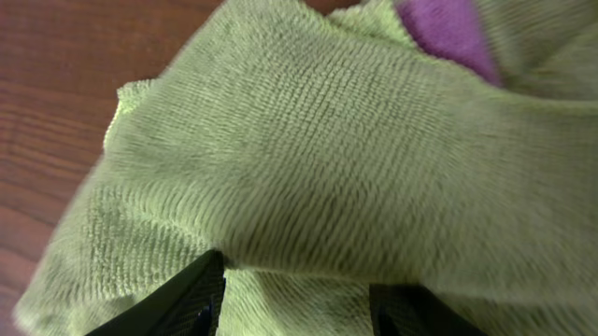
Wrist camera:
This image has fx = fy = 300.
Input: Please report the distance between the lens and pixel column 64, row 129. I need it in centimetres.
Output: Roughly 18.7 cm.
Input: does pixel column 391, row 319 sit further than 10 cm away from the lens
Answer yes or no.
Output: No.
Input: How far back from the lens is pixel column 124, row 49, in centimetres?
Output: Its depth is about 18.4 cm.
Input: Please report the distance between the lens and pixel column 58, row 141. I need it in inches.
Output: Depth: 7.3 in.
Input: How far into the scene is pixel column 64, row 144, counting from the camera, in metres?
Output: 0.186 m.
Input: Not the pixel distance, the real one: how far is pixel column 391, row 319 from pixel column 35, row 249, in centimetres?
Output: It's about 21.5 cm.
